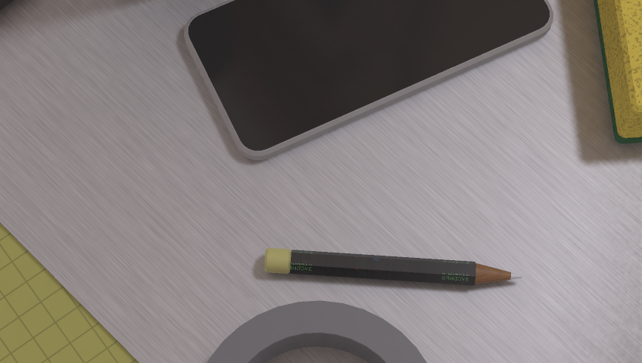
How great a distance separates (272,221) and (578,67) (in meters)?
0.157

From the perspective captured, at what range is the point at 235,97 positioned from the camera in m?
0.674

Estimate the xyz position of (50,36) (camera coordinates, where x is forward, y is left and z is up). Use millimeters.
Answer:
(693, 124, 66)

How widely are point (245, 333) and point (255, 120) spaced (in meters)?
0.102

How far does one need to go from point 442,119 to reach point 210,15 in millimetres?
115

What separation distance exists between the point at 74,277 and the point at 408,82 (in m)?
0.171

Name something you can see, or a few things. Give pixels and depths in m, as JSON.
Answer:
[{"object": "phone", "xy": [341, 58], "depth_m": 0.681}]

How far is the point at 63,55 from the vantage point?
689 mm

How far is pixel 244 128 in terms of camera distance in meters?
0.669

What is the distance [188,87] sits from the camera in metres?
0.685

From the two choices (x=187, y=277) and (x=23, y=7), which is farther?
(x=23, y=7)

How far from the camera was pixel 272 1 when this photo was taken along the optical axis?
27.19 inches

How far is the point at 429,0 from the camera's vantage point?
69.2 centimetres

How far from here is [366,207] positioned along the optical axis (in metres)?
0.666

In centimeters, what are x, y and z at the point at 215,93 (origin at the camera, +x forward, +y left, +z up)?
(67.5, 4.7, 3.9)

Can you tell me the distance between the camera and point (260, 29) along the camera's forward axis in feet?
2.250
